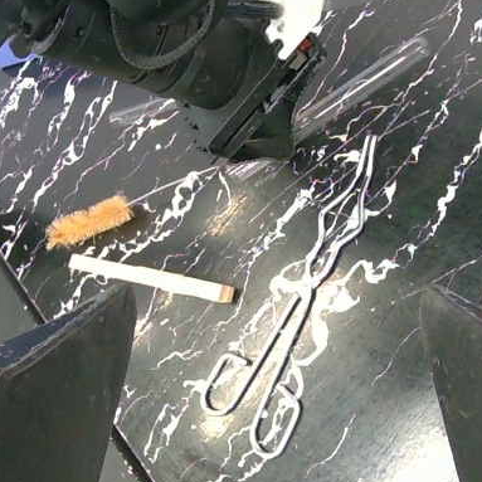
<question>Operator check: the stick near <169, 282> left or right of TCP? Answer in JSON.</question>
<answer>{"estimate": "left"}</answer>
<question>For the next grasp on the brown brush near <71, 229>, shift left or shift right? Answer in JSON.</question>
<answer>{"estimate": "left"}</answer>
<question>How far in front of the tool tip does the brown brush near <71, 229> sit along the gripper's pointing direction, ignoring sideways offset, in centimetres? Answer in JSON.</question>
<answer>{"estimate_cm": 21.3}</answer>
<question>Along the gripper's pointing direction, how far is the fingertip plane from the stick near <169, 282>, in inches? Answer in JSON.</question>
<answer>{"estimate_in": 5.6}</answer>
